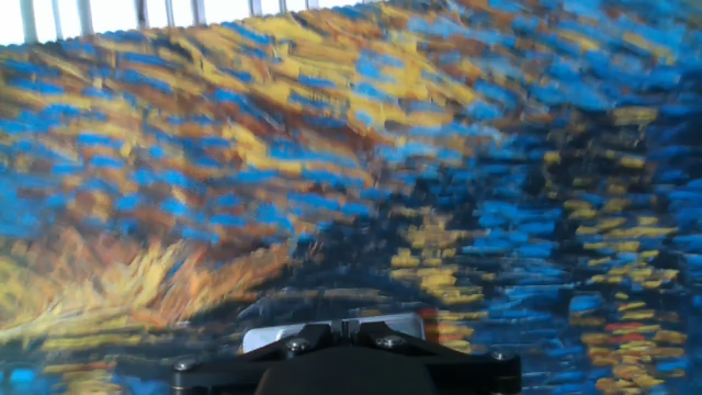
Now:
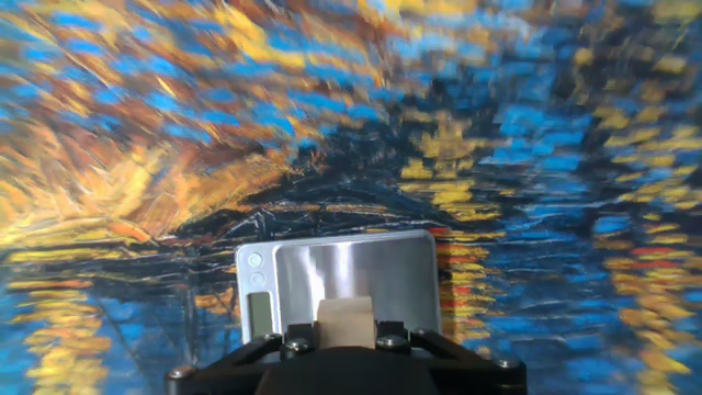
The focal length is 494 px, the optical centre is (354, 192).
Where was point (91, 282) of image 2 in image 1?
[116, 362]
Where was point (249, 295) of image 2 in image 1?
hidden
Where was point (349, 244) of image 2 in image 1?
hidden
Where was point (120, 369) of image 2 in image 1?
out of view
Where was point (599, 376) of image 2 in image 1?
out of view
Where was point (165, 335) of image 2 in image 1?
out of view
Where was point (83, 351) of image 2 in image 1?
out of view
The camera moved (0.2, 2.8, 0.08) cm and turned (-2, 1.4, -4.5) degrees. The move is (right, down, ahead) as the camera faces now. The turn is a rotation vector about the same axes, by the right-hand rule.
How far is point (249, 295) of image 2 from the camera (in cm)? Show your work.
Same point in image 1: hidden, so can't triangulate
Depth by eye ~ 32.6 cm
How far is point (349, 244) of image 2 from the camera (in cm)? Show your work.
Same point in image 1: hidden, so can't triangulate
Depth by eye ~ 30.2 cm
